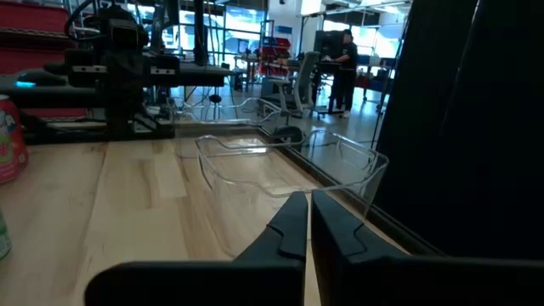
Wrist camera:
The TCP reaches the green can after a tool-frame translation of three hundred four millimetres left, one hundred thirty-five millimetres down and one hundred fifty millimetres forward.
